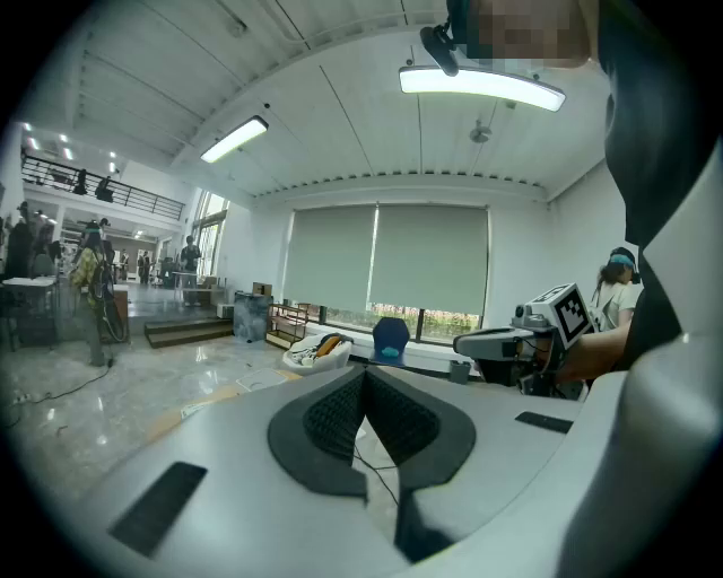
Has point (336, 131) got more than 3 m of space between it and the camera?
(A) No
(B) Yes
A
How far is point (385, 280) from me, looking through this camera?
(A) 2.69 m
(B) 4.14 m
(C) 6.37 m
A
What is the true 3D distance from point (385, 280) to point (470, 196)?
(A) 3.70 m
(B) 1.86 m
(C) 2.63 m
B
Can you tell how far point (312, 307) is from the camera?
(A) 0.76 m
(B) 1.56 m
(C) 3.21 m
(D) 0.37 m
C
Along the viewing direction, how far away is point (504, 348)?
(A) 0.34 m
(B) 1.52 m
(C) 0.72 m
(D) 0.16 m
D
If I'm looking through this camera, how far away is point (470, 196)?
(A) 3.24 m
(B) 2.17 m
B
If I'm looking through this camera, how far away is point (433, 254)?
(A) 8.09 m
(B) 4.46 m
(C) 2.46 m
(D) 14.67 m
C
